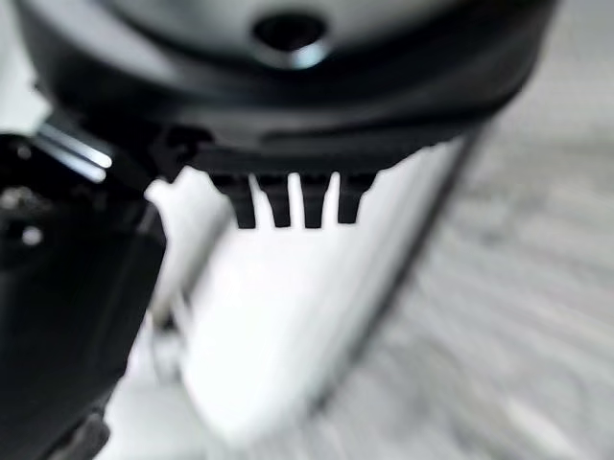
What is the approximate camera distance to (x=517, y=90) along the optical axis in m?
0.061

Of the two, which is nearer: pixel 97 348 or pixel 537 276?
pixel 97 348

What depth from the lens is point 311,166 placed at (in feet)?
0.241

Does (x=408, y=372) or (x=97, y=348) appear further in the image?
(x=408, y=372)

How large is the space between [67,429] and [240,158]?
0.070m

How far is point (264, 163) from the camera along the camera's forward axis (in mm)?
70

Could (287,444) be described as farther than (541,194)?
Yes

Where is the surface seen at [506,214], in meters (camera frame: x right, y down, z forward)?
(0.465, -0.060, 0.676)

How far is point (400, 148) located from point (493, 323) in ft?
2.315

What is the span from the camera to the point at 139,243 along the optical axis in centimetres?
6.0

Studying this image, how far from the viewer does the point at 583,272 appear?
0.556 metres

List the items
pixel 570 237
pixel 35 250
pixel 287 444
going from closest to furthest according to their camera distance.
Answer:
pixel 35 250, pixel 570 237, pixel 287 444

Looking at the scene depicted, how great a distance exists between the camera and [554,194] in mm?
626

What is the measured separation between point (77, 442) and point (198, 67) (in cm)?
8.6

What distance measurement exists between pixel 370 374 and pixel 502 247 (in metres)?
0.450

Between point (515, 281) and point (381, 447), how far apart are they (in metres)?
0.494

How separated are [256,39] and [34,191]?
0.046 meters

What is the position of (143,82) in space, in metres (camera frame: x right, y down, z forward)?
(-0.027, -0.026, 0.048)

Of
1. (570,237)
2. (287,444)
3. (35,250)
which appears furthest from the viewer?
(287,444)

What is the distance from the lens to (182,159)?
64mm

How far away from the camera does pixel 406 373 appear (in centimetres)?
71.1

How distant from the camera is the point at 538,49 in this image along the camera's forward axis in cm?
5.6

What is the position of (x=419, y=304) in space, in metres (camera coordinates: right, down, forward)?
(0.288, 0.164, 0.738)
